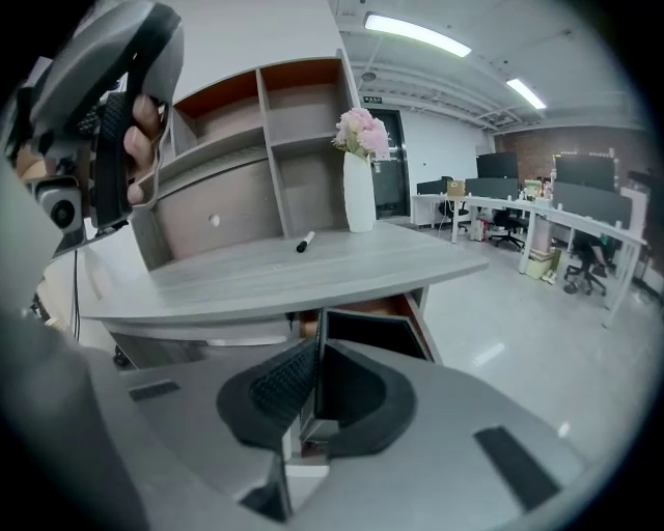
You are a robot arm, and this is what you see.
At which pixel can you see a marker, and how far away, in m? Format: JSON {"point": [303, 243], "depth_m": 0.317}
